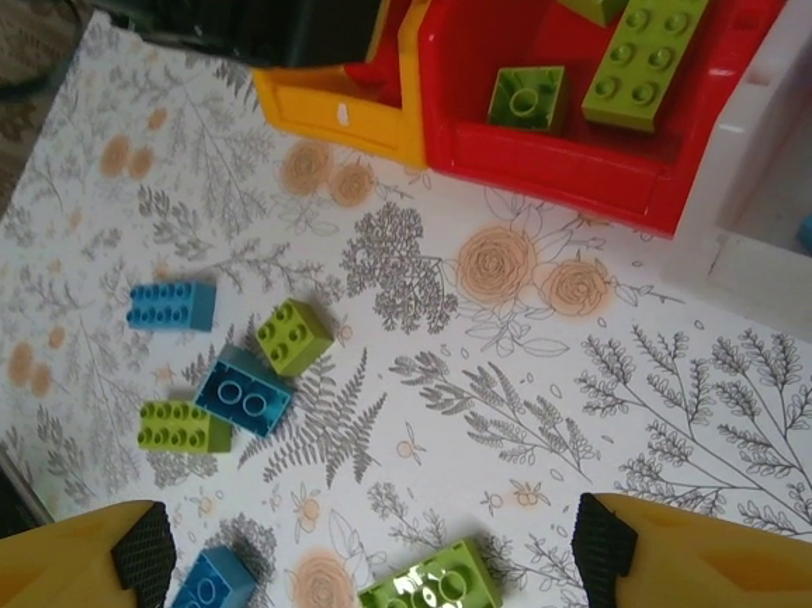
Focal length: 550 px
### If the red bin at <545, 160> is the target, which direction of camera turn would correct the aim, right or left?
right

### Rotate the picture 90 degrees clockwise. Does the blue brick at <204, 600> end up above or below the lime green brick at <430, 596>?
above

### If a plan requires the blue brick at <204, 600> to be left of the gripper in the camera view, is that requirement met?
yes

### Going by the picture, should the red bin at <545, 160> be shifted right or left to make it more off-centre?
right

